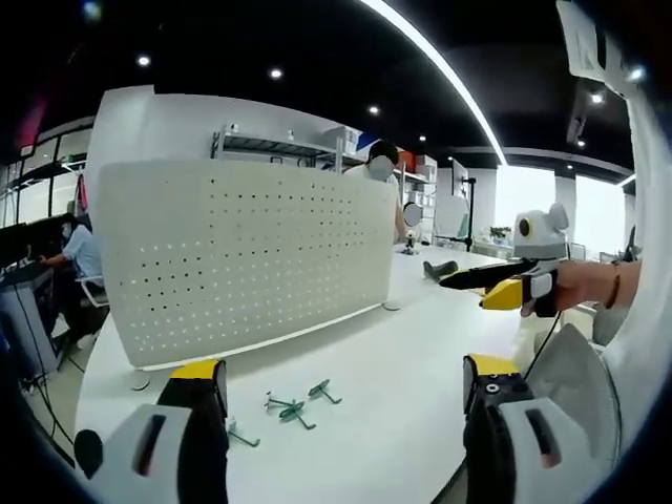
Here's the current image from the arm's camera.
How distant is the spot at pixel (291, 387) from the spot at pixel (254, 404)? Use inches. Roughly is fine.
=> Best guess: 3 in.
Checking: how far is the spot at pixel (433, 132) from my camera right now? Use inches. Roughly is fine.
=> That's 158 in.
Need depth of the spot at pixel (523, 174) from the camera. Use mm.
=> The spot at pixel (523, 174) sits about 3696 mm away.
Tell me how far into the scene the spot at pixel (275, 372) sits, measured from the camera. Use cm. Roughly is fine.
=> That's 35 cm.
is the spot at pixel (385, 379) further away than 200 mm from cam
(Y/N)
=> Y.
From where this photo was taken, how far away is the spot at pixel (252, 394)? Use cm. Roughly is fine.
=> 29 cm from the camera.
